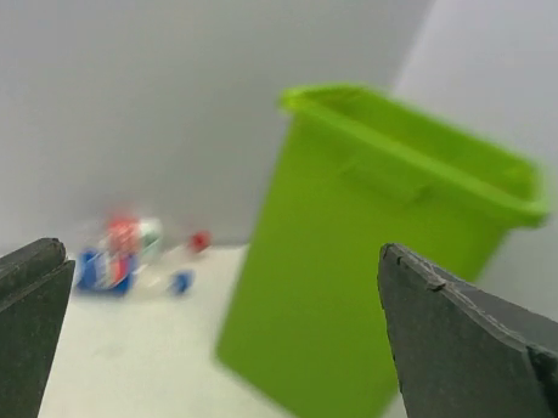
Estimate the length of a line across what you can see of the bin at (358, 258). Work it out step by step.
Real size: about 45.2 cm
Opposite edges: (296, 417), (432, 117)
Size in pixels = sqrt((432 - 296)^2 + (417 - 117)^2) = 329 px
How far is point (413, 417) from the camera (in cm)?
11.8
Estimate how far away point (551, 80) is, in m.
0.802
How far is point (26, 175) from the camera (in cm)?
72.4
